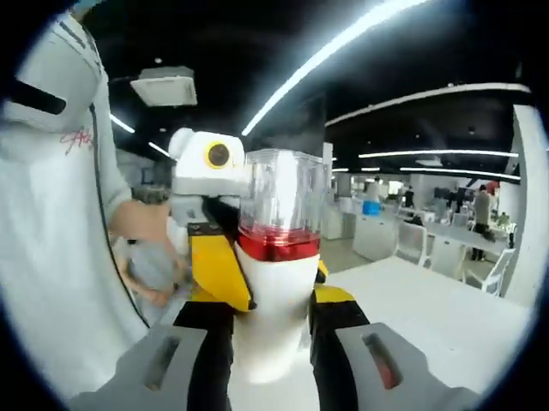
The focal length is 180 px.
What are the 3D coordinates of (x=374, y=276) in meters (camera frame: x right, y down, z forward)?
(0.534, 0.368, 0.785)

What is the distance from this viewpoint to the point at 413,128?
2969mm

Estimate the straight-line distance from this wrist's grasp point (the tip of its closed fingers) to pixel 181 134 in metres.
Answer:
0.176

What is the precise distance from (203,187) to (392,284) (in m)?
0.929

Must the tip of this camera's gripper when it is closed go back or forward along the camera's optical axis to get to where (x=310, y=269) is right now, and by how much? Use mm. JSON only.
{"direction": "back", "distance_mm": 44}

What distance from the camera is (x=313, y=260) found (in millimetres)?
84

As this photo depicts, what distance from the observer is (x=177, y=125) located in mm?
3840

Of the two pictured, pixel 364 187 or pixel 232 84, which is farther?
pixel 364 187

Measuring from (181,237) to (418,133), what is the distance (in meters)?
4.964

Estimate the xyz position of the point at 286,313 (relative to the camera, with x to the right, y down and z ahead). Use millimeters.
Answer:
(7, 54, 80)

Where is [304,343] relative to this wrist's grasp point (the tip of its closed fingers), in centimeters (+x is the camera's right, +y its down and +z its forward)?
(8.3, 33.3, 27.2)

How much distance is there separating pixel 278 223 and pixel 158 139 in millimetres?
6074

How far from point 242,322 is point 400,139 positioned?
17.295 ft

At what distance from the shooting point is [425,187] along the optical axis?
4.311m

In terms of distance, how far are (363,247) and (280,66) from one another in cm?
318.0

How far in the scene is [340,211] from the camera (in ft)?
12.704

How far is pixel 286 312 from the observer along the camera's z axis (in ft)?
0.263

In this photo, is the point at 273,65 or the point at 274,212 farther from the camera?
the point at 273,65

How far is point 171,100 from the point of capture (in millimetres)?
2309

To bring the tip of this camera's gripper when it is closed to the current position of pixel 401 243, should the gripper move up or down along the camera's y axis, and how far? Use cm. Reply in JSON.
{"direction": "down", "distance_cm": 39.6}

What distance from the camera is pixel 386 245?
7.692 ft

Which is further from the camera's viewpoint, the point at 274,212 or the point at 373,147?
the point at 373,147

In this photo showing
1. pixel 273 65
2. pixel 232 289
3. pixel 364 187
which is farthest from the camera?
pixel 364 187

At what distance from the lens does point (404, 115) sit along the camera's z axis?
264.7 centimetres

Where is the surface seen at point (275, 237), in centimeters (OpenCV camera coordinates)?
(0.2, 1.4, 7.8)

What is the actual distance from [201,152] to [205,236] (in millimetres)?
93

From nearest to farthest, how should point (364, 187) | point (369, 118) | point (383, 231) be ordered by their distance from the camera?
1. point (383, 231)
2. point (369, 118)
3. point (364, 187)
